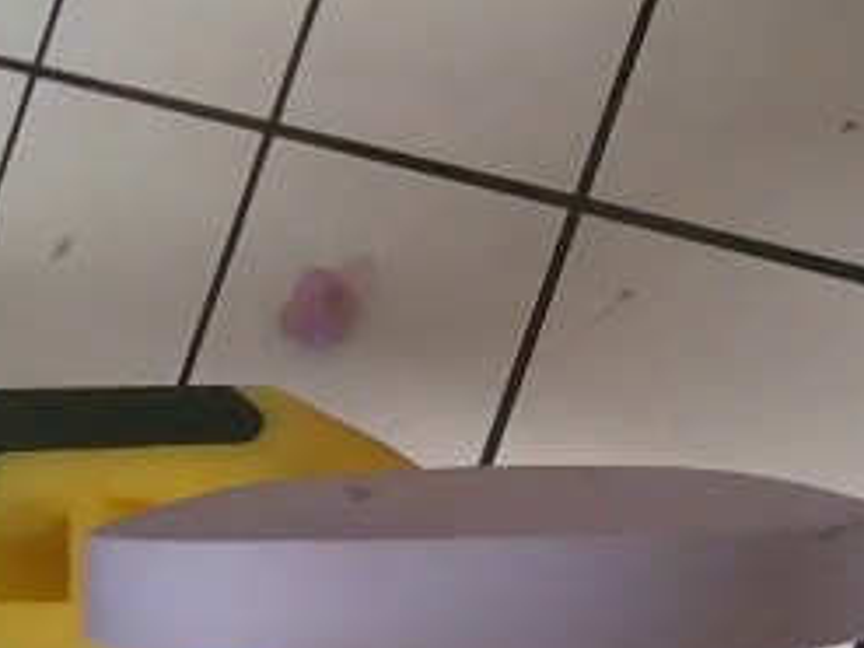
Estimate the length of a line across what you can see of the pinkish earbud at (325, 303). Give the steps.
Physical size: about 2.7 cm
Endpoints: (302, 343), (355, 256)
Size in pixels = sqrt((355 - 302)^2 + (343 - 256)^2) = 102 px
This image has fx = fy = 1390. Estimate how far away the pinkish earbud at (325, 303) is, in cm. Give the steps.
Depth = focal length * physical size / size in pixels = 1390 * 2.7 / 102 = 36.8 cm
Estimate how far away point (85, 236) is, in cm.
41.4
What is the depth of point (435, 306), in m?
0.352
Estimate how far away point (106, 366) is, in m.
0.403
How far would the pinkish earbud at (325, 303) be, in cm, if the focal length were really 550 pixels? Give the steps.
Depth = focal length * physical size / size in pixels = 550 * 2.7 / 102 = 14.6 cm
